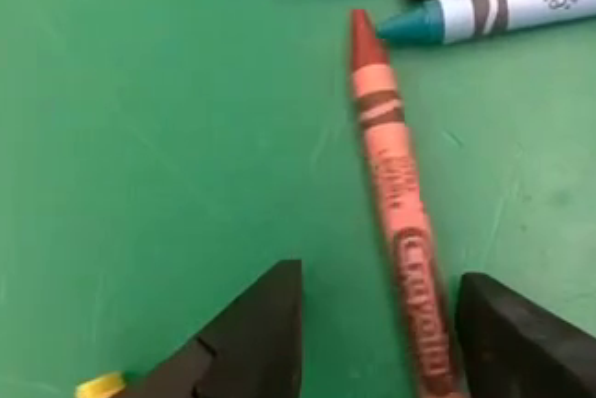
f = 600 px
Input: Tell me how far into the scene the red-brown crayon near (405, 258) sits, measured from the camera.
[a] 0.17 m [b] 0.11 m [c] 0.07 m
Output: b
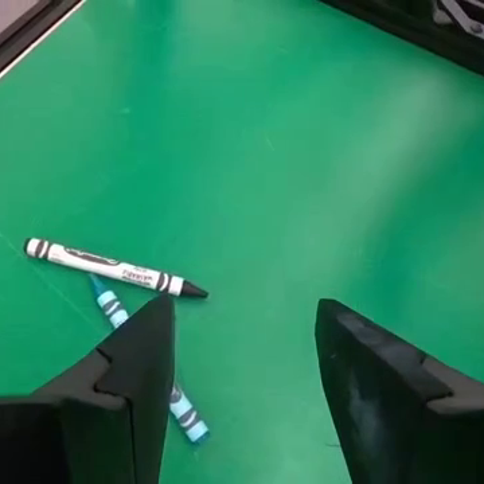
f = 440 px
Input: Tell me how far into the scene the light blue crayon near (186, 414) sits, measured from the camera.
[a] 0.19 m [b] 0.12 m
Output: a
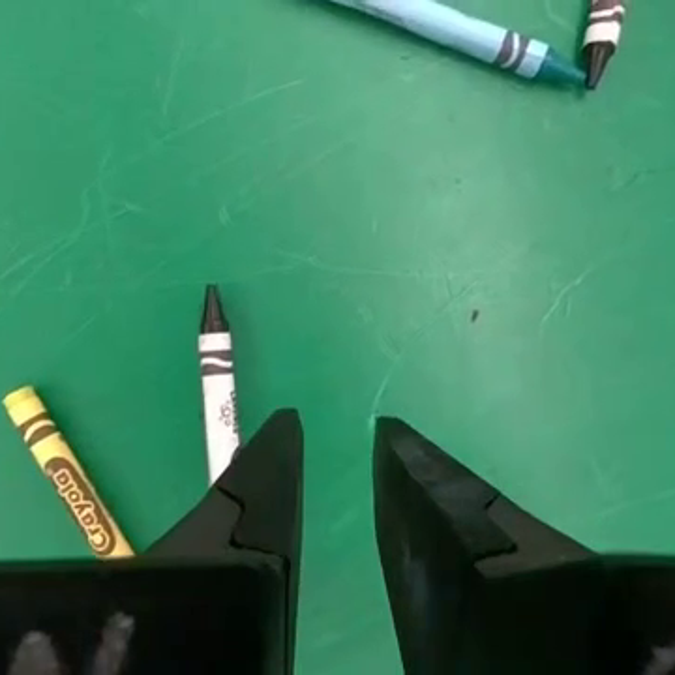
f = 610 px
Input: Tell me how far into the scene the grey-white crayon near (216, 383) sits, measured from the camera.
[a] 0.02 m [b] 0.16 m [c] 0.03 m [d] 0.07 m
Output: b
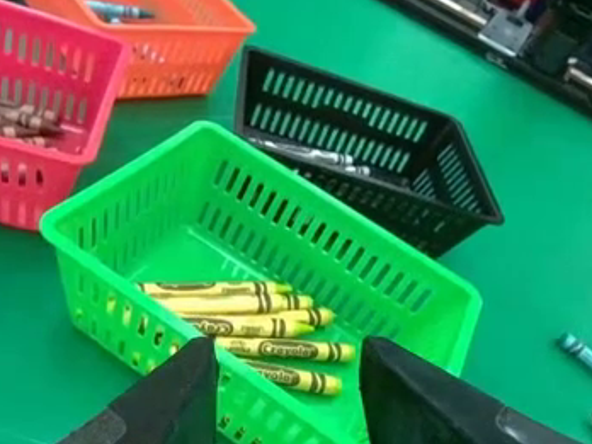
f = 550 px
Input: Tell me how far into the scene the green plastic basket near (434, 303) sits, measured from the camera.
[a] 0.49 m [b] 0.25 m [c] 0.98 m [d] 1.97 m
Output: b
